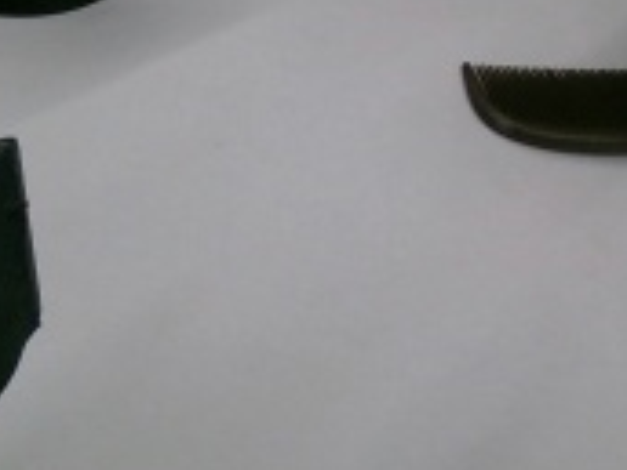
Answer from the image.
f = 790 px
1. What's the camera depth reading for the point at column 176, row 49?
Around 302 millimeters.
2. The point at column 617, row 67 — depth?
Around 338 millimeters.
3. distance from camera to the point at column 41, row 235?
Around 235 millimeters.
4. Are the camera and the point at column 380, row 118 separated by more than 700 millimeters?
Nope.
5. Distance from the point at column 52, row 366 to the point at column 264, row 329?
Around 55 millimeters.
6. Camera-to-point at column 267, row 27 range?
Around 321 millimeters.
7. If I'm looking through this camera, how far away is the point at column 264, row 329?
Around 222 millimeters.
